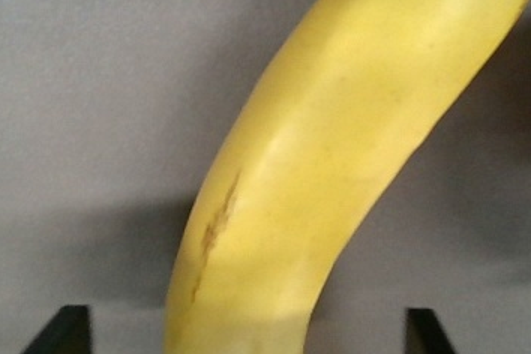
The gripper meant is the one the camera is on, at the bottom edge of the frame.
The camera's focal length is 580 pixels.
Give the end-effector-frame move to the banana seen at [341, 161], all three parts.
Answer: 0.9 in to the right, 2.3 in up, 1.5 in back
